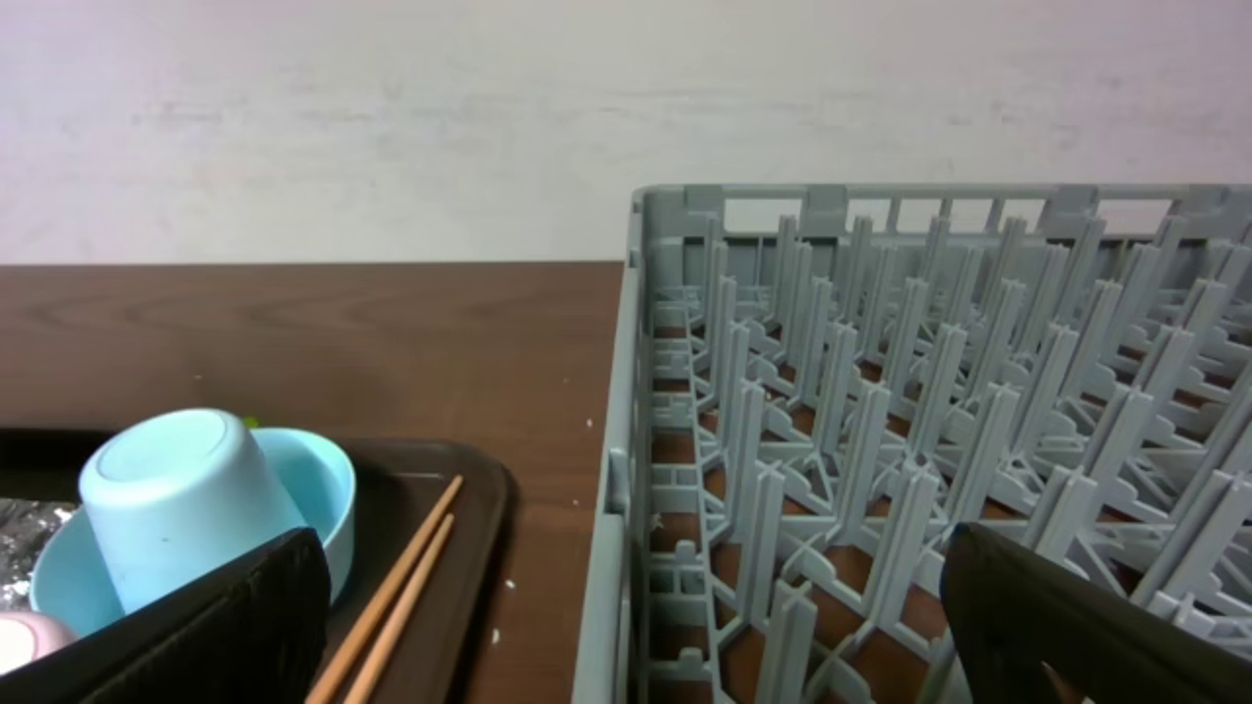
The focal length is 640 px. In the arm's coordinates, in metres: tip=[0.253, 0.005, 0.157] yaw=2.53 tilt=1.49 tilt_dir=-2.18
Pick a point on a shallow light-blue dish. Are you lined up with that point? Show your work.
Shallow light-blue dish: at (71, 587)
Going straight down, the gripper lands: below the image
Gap right in the image ≈ -0.224 m
Gap up in the image ≈ 0.105 m
Image right, in the arm's axes = (cos(yaw), sin(yaw)) = (cos(2.53), sin(2.53)) = (-0.819, 0.574)
Image up, in the arm's axes = (-sin(yaw), cos(yaw)) = (-0.574, -0.819)
Move = gap right * image right + gap up * image up = -0.224 * (-0.819, 0.574) + 0.105 * (-0.574, -0.819) = (0.123, -0.215) m
Goal = tip + move = (0.253, 0.005) + (0.123, -0.215) = (0.376, -0.210) m
Distance to move = sqrt(0.123^2 + (-0.215)^2) = 0.248 m
Lined up (within 0.02 m)? 0.248 >= 0.02, so no
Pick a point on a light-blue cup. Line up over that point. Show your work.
Light-blue cup: at (198, 487)
Going straight down, the gripper lands: below the image
Gap right in the image ≈ -0.159 m
Gap up in the image ≈ 0.111 m
Image right, in the arm's axes = (cos(yaw), sin(yaw)) = (cos(2.53), sin(2.53)) = (-0.819, 0.574)
Image up, in the arm's axes = (-sin(yaw), cos(yaw)) = (-0.574, -0.819)
Move = gap right * image right + gap up * image up = -0.159 * (-0.819, 0.574) + 0.111 * (-0.574, -0.819) = (0.067, -0.182) m
Goal = tip + move = (0.253, 0.005) + (0.067, -0.182) = (0.320, -0.177) m
Distance to move = sqrt(0.067^2 + (-0.182)^2) = 0.194 m
Lined up before the move (within 0.02 m)? 0.194 >= 0.02, so no
